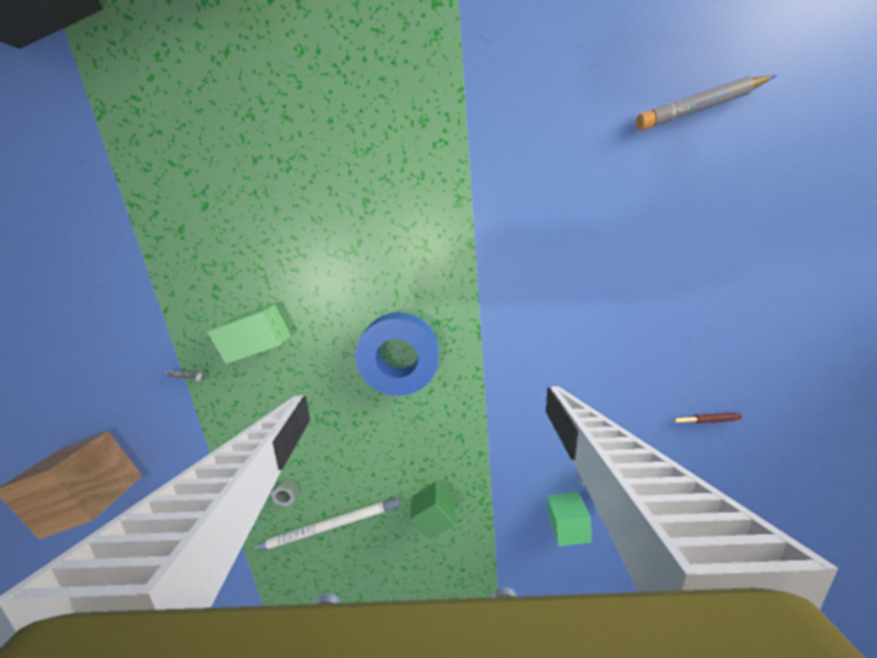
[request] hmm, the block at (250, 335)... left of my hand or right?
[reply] left
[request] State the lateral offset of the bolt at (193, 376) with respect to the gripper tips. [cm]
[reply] 18.8 left
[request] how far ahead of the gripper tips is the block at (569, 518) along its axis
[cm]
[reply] 9.1
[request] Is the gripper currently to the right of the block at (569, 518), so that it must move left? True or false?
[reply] false
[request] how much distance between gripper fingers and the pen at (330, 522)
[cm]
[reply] 24.1
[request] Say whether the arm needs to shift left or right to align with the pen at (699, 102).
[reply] right
